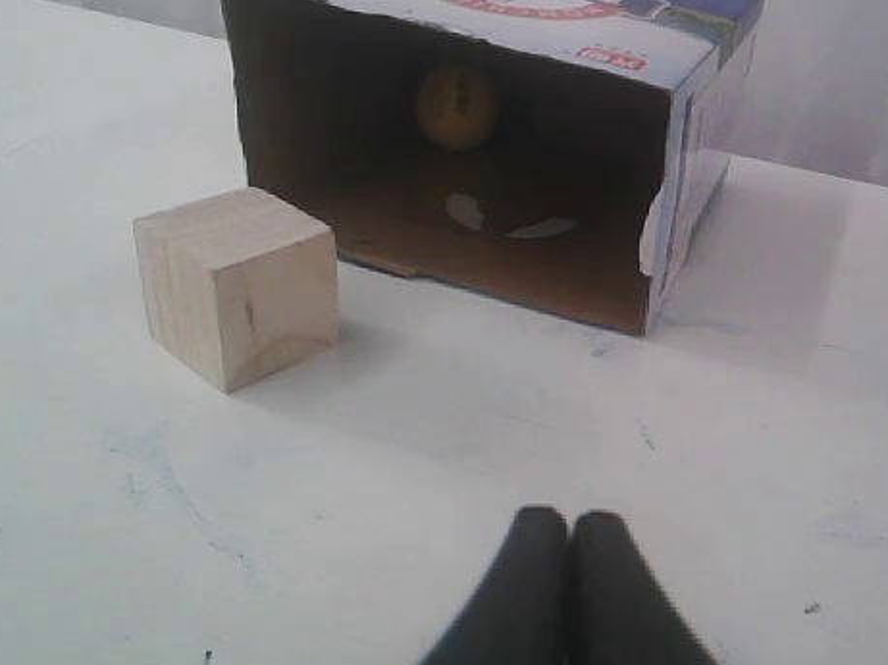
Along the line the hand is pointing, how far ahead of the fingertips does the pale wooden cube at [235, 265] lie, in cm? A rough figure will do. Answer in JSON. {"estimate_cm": 28}
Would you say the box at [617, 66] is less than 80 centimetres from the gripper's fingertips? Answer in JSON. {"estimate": true}
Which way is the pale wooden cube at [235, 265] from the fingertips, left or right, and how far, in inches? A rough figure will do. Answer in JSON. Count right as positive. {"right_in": -5}
